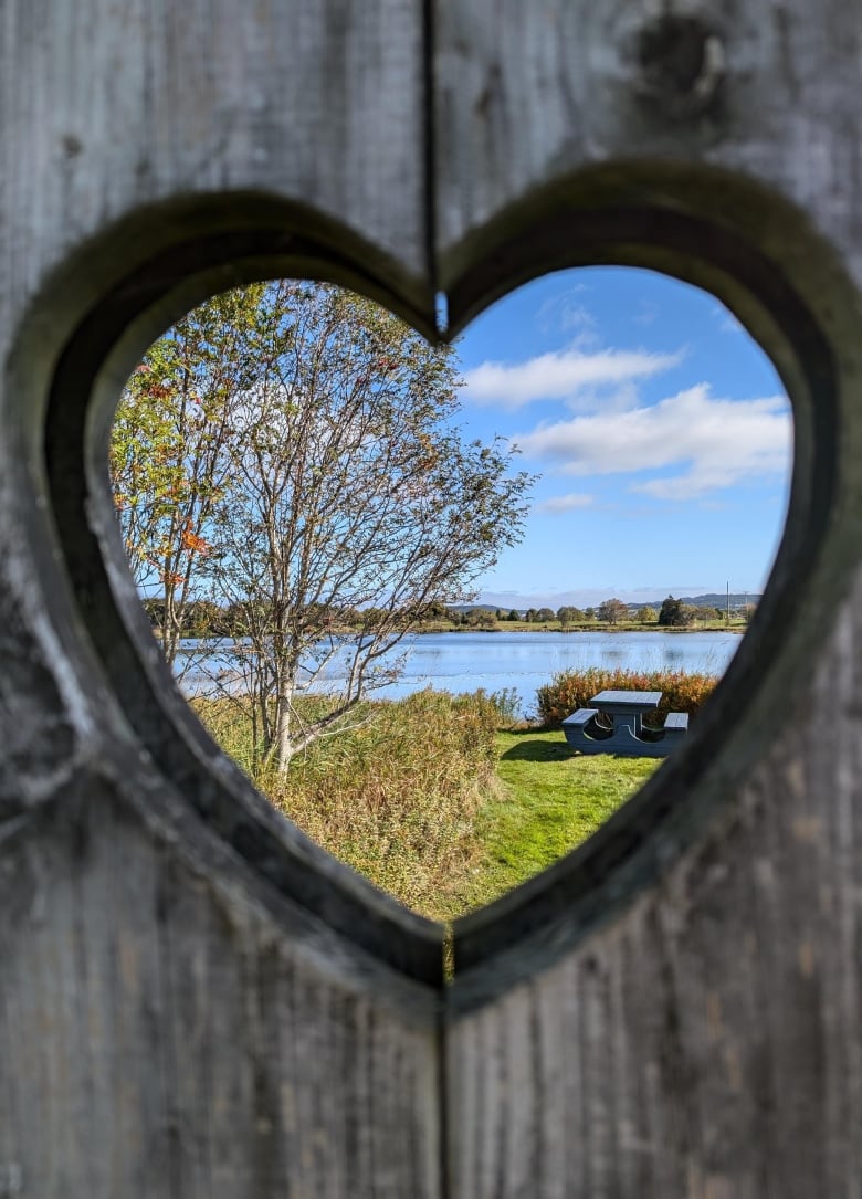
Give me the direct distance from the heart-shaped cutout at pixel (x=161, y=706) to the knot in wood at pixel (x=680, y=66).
Approximately 16.4 centimetres.
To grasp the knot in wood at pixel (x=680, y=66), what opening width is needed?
Approximately 2.1 centimetres.
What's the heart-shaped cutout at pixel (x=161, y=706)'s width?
About 14.8 centimetres.
